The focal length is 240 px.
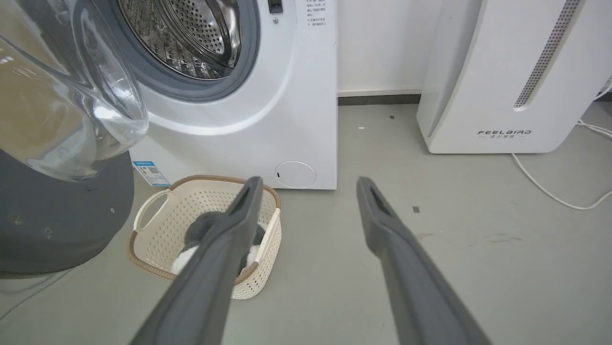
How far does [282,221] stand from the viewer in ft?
2.123

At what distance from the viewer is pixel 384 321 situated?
453mm

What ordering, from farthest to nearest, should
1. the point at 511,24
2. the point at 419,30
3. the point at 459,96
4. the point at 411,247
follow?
the point at 419,30, the point at 459,96, the point at 511,24, the point at 411,247

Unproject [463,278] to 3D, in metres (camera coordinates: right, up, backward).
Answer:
(0.342, -0.235, -0.489)

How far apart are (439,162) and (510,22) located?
39.5 centimetres

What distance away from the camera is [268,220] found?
0.575 meters

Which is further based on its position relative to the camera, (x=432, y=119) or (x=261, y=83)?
(x=432, y=119)

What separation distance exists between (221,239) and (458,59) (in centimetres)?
70.0

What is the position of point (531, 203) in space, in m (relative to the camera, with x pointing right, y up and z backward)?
(0.595, -0.091, -0.589)

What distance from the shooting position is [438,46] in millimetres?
653

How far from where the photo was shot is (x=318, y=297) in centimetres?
49.8

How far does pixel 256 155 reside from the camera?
1.974 feet

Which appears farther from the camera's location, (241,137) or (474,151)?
(474,151)

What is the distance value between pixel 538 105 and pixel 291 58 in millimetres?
637

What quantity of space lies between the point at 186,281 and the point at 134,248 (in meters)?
0.525

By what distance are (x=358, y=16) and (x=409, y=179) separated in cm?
57.0

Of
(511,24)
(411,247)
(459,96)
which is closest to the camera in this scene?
(411,247)

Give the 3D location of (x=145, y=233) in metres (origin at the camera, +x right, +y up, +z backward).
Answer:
(-0.346, -0.140, -0.503)

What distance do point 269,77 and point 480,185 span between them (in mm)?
640

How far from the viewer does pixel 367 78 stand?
0.934m

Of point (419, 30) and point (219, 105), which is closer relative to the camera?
point (219, 105)

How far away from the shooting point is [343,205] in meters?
0.666

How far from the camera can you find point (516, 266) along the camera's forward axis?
0.489 meters
